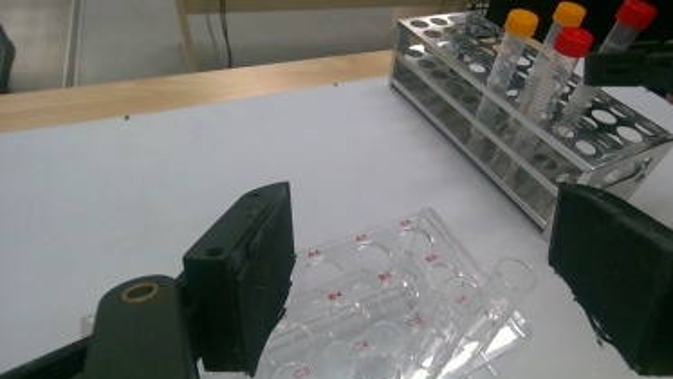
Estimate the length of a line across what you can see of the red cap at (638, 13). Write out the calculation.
Real size: about 2.2 cm
Endpoints: (621, 5), (651, 20)
Size in the image = sqrt((651 - 621)^2 + (20 - 5)^2) = 34 px
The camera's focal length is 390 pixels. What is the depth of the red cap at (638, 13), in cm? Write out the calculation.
Distance = focal length * real size / size in the image = 390 * 2.2 / 34 = 25.2 cm
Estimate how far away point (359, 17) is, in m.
2.404
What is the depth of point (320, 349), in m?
0.146
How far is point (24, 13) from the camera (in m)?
1.926
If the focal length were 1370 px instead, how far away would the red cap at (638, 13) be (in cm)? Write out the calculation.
Distance = focal length * real size / size in the image = 1370 * 2.2 / 34 = 88.6 cm
